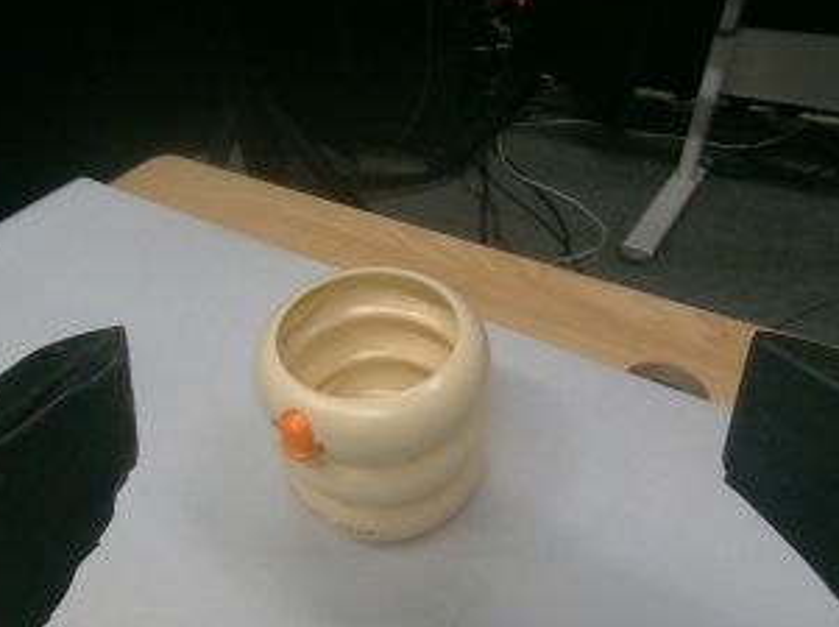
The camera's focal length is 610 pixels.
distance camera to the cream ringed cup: 23 cm.
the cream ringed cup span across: 9 cm.
